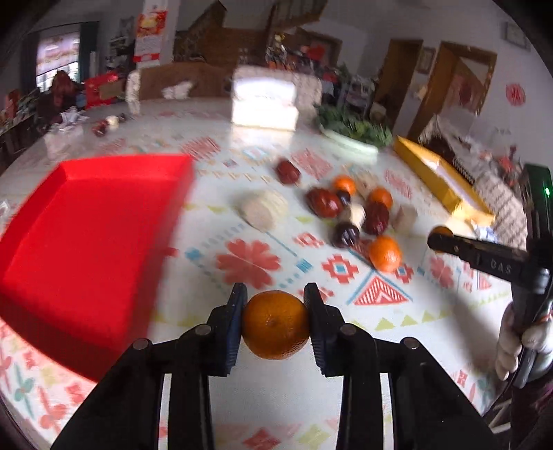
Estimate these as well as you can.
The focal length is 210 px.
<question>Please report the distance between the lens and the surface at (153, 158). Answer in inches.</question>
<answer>8.3 in.</answer>
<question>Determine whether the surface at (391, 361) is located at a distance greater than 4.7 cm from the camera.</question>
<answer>Yep.</answer>
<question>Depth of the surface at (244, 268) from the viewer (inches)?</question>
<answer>6.8 in.</answer>
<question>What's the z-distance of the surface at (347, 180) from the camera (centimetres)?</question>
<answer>25.7 cm.</answer>
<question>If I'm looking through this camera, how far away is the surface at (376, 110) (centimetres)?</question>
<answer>303.7 cm.</answer>
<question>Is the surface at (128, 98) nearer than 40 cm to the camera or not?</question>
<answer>Nope.</answer>
